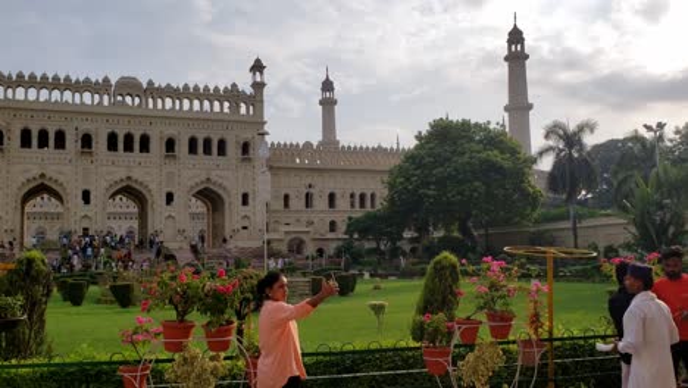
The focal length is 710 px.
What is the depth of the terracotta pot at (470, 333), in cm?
692.6
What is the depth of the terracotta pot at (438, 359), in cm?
610.2
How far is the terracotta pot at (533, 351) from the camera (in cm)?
649.2
